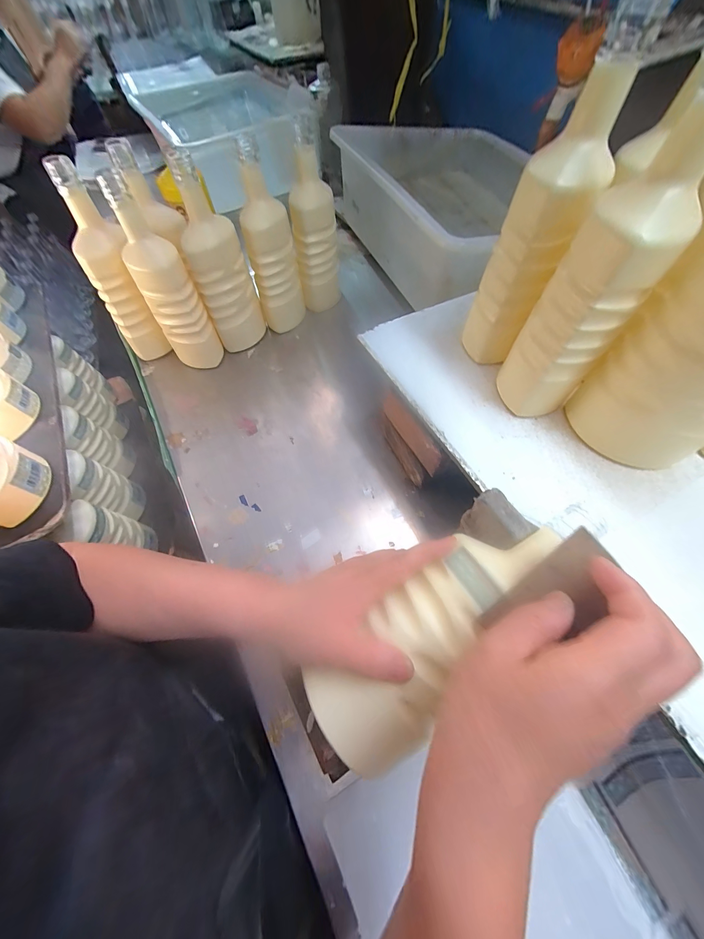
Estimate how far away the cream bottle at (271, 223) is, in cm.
52.6
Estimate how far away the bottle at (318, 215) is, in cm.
55.2
